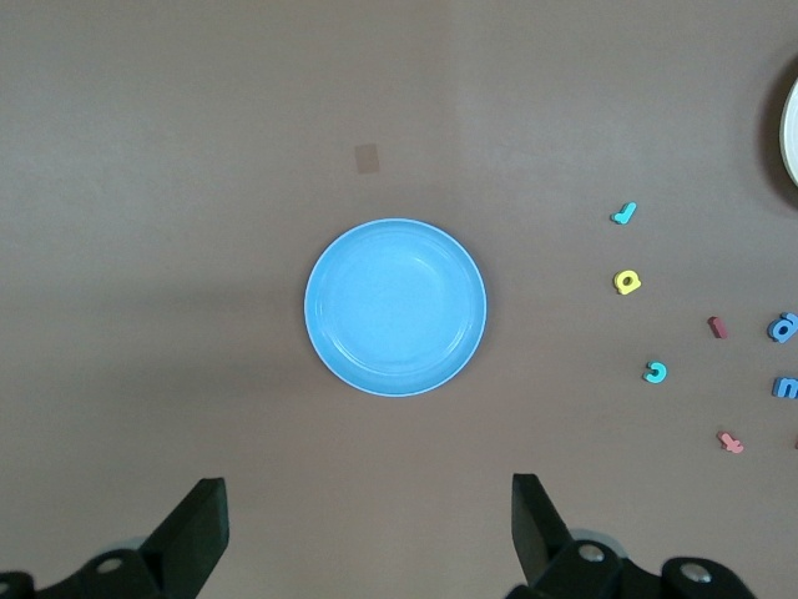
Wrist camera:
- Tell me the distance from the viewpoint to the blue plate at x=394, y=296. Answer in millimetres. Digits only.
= 543
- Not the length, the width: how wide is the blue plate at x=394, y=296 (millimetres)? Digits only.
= 198
